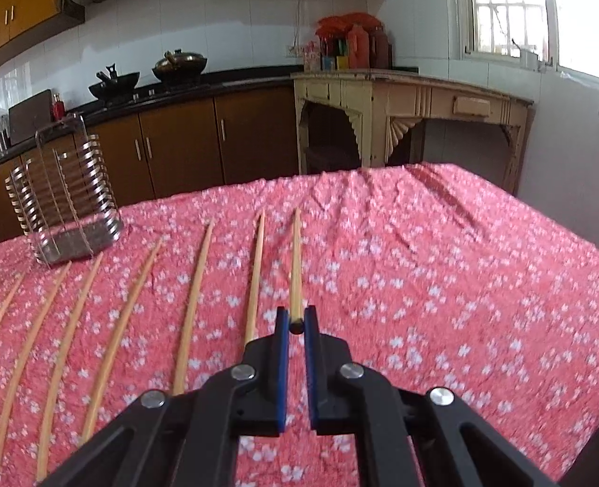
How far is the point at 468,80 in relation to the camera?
1.097 metres

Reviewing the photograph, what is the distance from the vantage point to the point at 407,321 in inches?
8.21

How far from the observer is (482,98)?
716 mm

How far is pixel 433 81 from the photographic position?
0.650 metres

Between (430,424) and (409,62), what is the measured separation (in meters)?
1.935

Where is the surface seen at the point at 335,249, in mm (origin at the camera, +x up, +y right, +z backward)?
(-6, 37, -294)

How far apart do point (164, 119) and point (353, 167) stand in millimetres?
903

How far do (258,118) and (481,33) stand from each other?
4.450 feet

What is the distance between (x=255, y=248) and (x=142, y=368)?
6.34 inches

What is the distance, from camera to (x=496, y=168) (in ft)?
3.646

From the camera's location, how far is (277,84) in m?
1.273

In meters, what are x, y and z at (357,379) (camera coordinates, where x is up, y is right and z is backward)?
(-0.035, 0.015, -0.069)

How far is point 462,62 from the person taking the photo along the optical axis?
1.082 metres

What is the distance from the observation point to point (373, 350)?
187 mm

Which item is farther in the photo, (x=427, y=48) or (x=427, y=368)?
(x=427, y=48)

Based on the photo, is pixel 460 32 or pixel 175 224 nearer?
pixel 175 224

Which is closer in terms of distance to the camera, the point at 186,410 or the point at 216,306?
the point at 186,410
